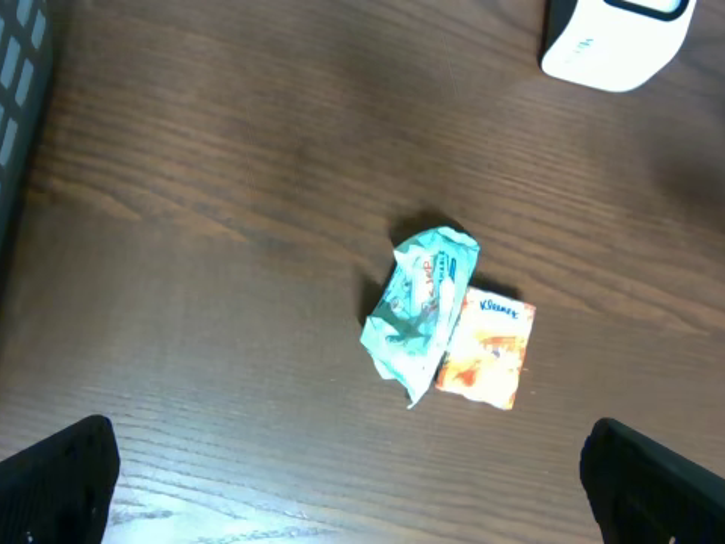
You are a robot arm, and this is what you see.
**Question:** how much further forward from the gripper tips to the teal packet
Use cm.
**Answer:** 20.2

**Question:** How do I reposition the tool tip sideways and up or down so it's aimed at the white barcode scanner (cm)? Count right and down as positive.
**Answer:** [19.5, -7.0]

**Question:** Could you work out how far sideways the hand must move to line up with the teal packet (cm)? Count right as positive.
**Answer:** 4.2

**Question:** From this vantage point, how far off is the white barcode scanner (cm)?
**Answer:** 35.6

